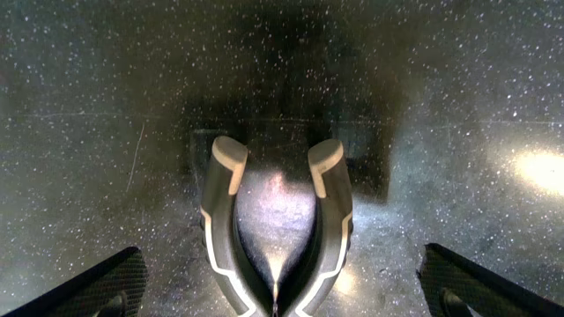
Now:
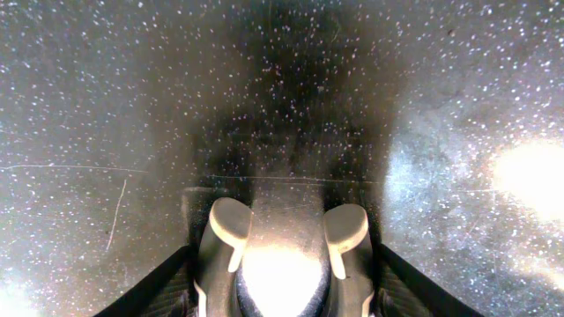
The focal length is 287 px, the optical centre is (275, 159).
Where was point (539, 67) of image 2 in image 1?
[475, 18]
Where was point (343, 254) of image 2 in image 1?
[323, 175]
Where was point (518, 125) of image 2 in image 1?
[463, 68]
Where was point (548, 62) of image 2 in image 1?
[482, 14]
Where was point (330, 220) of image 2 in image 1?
[312, 151]
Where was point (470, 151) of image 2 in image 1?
[426, 92]
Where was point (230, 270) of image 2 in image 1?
[230, 193]
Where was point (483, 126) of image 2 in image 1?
[435, 70]
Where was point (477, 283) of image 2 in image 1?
[441, 214]
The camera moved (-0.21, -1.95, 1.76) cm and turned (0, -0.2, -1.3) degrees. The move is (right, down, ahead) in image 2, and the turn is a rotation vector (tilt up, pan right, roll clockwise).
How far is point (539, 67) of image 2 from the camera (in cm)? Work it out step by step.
Same point in image 1: (475, 18)
Lens distortion: small
Corrected for the turn = (475, 18) rotated by (0, 0.2, 1.3) degrees = (480, 22)
Shift in x = 480 − 539 = -59 px
Pixels from centre = 480 − 275 = 205 px
Depth = (focal length × move right − pixels from centre × move ahead) / shift = (287 × (-0.21) − 205 × 1.76) / (-59) = (-60.27 − 360.8) / (-59) = -421.07 / (-59) = 7.1 cm
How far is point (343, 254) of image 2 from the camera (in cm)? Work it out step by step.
Same point in image 1: (323, 175)
Lens distortion: small
Corrected for the turn = (323, 175) rotated by (0, 0.2, 1.3) degrees = (324, 176)
Shift in y = 176 − 254 = -78 px
Pixels from centre = 176 − 159 = 17 px
Depth = (focal length × move down − pixels from centre × move ahead) / shift = (287 × (-1.95) − 17 × 1.76) / (-78) = (-559.65 − 29.92) / (-78) = -589.57 / (-78) = 7.6 cm
